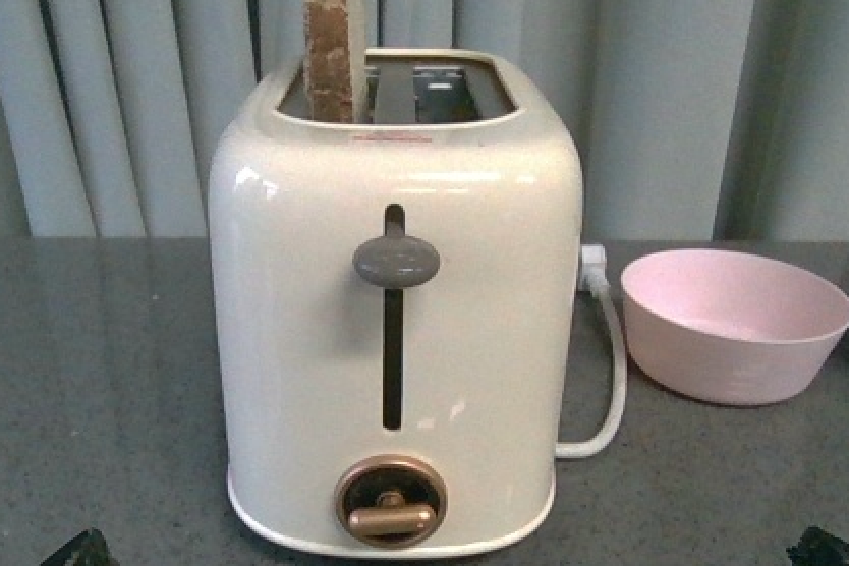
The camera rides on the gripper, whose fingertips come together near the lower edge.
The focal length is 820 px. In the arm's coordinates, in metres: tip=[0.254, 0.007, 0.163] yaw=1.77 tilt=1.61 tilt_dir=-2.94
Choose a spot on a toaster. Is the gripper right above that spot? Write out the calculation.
Toaster: pixel (395, 251)
Spot straight below the gripper: below the picture
Offset right in the picture ≈ 0.000 m
Offset up in the picture ≈ 0.134 m
Picture right, in the arm's axes = (cos(yaw), sin(yaw)) = (cos(1.77), sin(1.77)) = (-0.198, 0.980)
Picture up, in the arm's axes = (-sin(yaw), cos(yaw)) = (-0.980, -0.198)
Move = offset right * picture right + offset up * picture up = 0.000 * (-0.198, 0.980) + 0.134 * (-0.980, -0.198) = (-0.131, -0.027) m
Goal = tip + move = (0.254, 0.007) + (-0.131, -0.027) = (0.123, -0.020) m
Distance to move = sqrt((-0.131)^2 + (-0.027)^2) = 0.134 m
Lined up (within 0.02 m)? 0.134 >= 0.02, so no
